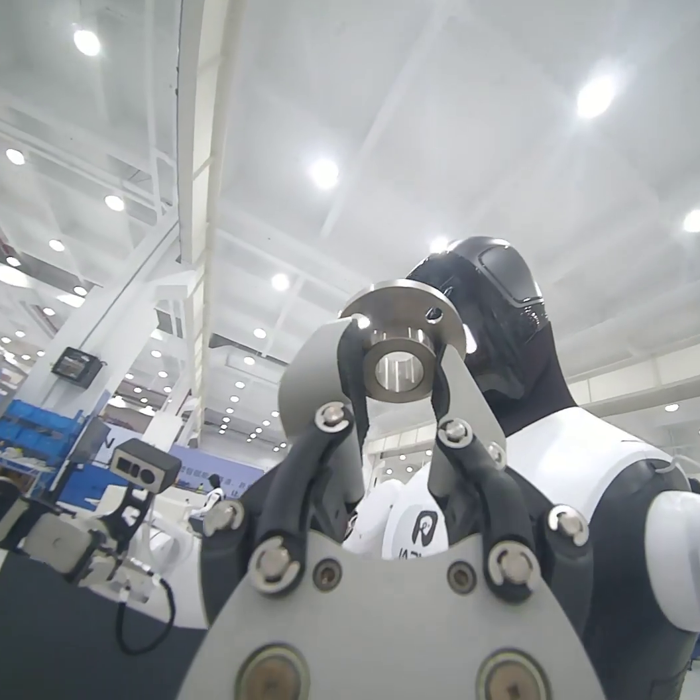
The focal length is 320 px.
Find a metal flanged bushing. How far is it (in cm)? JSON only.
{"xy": [411, 319], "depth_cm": 13.5}
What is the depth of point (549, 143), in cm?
395.4
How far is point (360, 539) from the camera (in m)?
0.49
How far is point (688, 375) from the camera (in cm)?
486.6
